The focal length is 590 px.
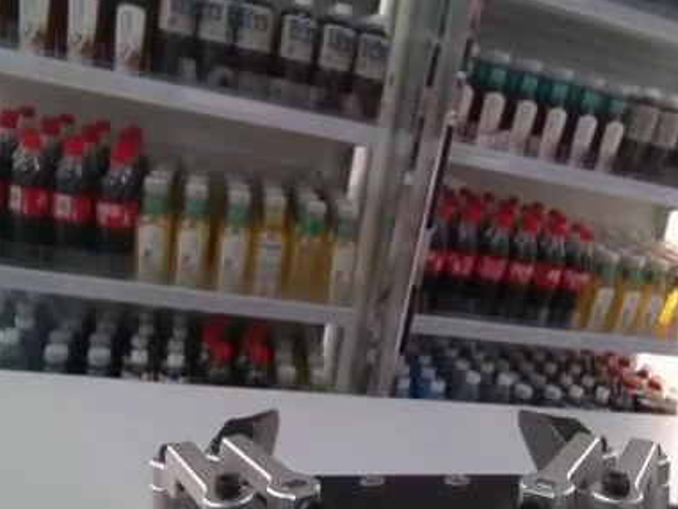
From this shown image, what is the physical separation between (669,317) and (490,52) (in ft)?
2.50

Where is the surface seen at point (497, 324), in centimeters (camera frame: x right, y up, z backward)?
(34.1, -15.1, -124.3)

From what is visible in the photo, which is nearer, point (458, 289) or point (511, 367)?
point (458, 289)

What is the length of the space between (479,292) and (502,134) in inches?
13.26

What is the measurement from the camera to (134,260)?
1100 millimetres

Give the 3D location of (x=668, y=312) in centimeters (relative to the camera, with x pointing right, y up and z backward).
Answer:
(78.9, -13.8, -135.9)

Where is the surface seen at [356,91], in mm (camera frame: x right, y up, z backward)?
(36, 312, -1147)

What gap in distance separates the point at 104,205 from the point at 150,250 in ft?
0.36

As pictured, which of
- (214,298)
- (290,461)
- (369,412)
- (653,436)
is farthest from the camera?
(214,298)

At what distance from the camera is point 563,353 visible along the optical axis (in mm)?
1565

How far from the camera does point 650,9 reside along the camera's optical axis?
4.147ft

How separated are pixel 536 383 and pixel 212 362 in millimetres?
757

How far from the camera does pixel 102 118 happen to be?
1.33m

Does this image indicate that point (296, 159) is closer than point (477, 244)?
No

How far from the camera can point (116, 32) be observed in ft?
3.38

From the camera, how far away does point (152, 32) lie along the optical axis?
1.05 meters

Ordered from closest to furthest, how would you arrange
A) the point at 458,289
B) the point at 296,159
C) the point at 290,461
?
the point at 290,461, the point at 458,289, the point at 296,159

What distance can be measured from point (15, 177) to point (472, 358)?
1.02 meters

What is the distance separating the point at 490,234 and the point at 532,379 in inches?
15.80

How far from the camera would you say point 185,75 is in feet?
3.51

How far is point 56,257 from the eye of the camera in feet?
3.50

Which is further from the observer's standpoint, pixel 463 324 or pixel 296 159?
pixel 296 159

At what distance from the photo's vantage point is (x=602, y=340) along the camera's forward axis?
4.277 feet
